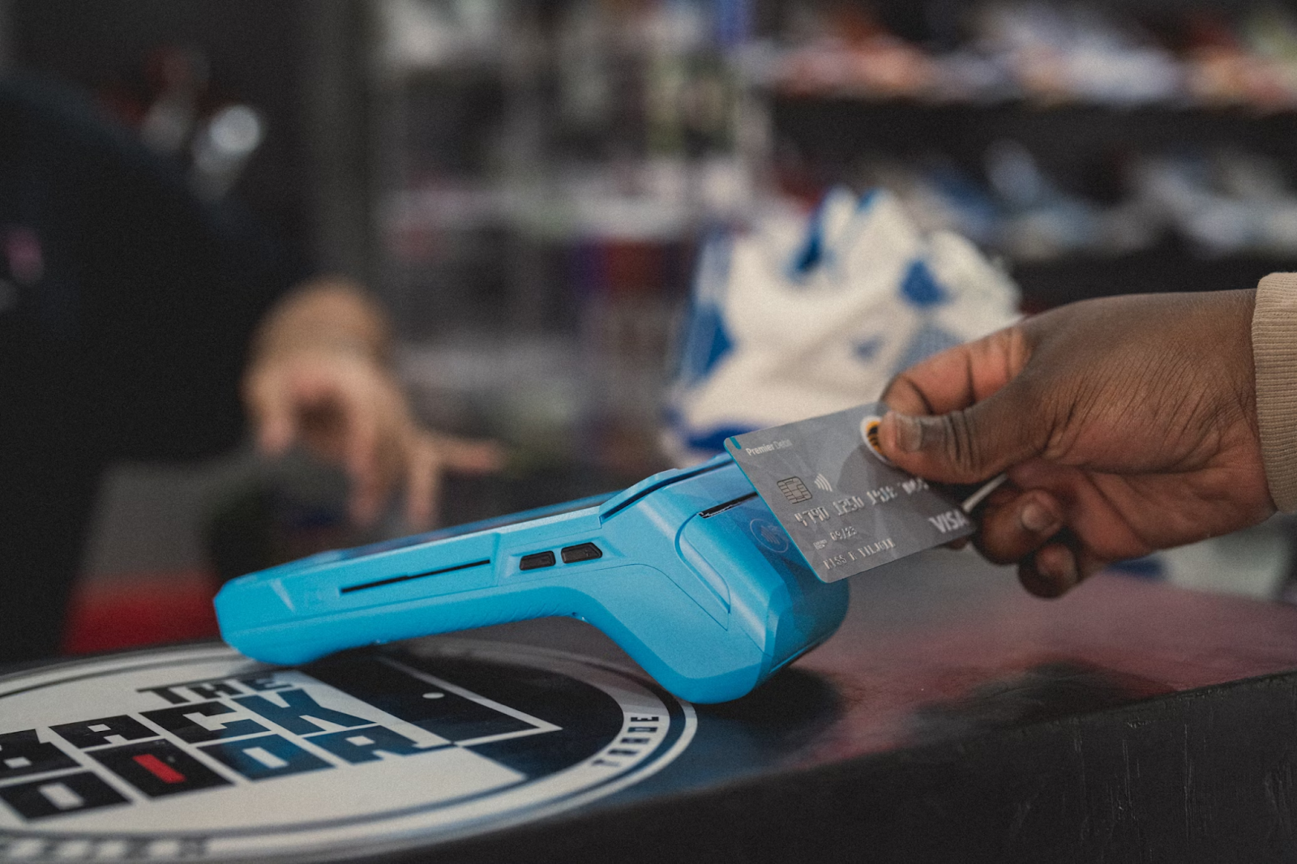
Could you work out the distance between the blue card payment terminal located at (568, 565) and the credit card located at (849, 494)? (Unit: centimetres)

8.8 cm

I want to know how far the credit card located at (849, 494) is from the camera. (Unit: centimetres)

58.1 cm

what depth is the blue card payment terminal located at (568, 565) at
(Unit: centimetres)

56.6 cm

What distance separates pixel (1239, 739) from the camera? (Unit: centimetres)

56.5 cm

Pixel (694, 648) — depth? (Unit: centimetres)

55.0 cm

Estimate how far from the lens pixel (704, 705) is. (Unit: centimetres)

55.7 cm

